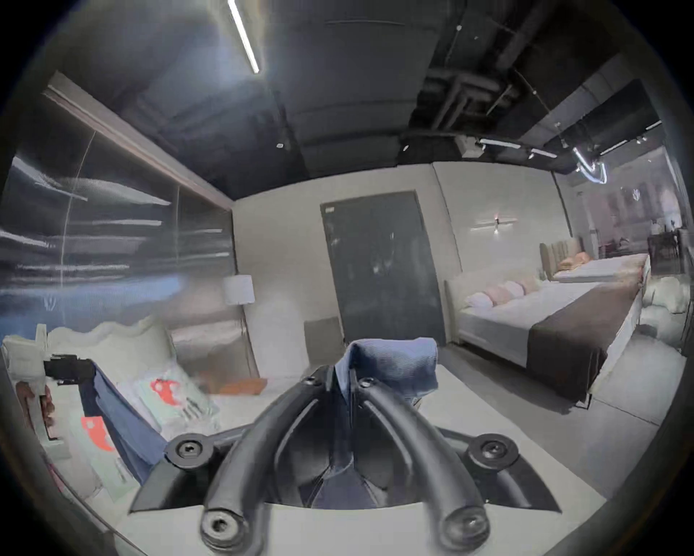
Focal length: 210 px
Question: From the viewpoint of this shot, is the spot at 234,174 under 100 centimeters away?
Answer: nope

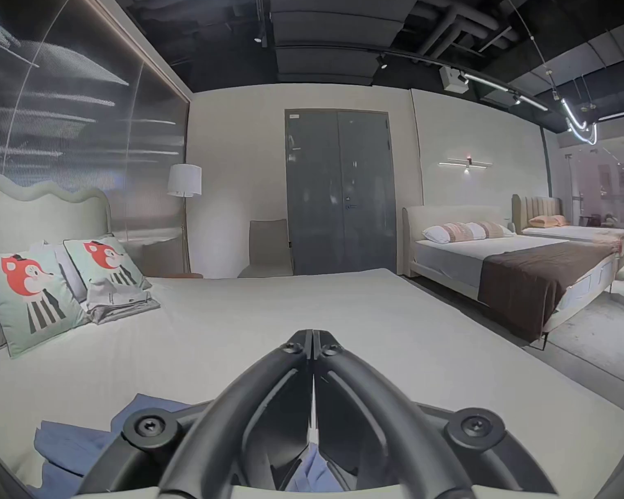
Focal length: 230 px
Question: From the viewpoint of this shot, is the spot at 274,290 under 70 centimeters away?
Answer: nope

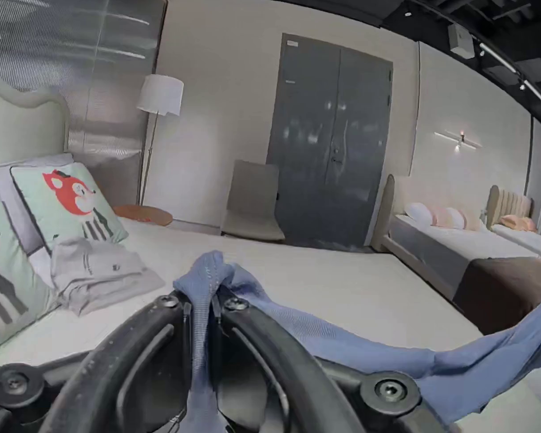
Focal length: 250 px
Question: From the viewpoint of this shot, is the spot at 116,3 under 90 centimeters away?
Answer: nope

